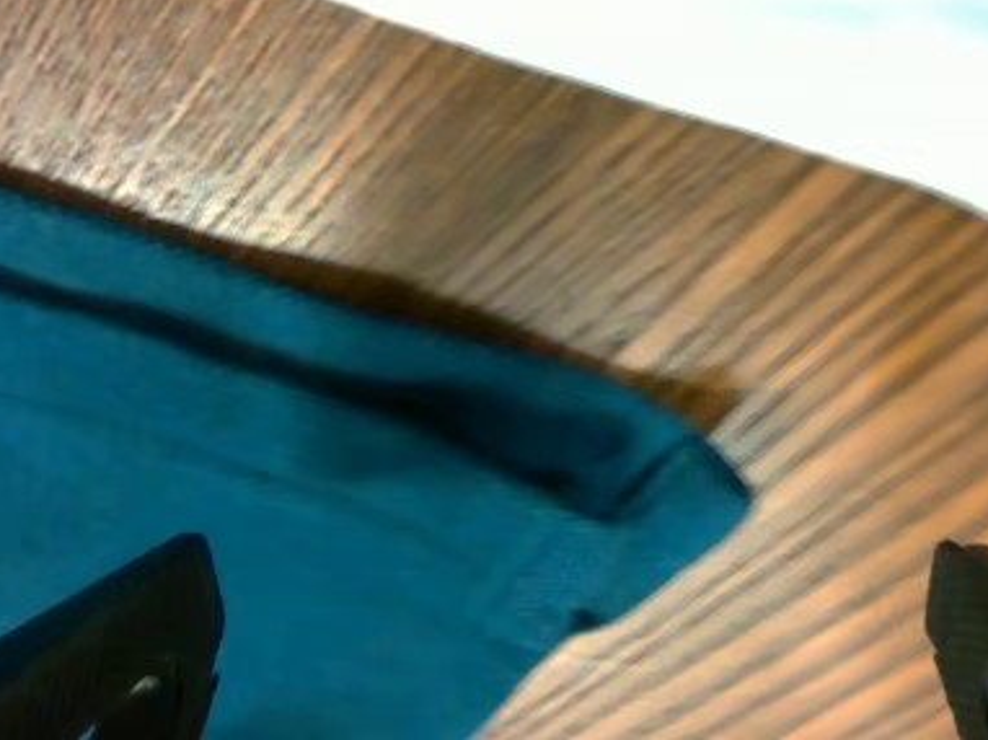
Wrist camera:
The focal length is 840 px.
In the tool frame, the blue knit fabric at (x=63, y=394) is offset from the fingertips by 2.8 inches to the left, 0.4 inches up and 0.9 inches forward.
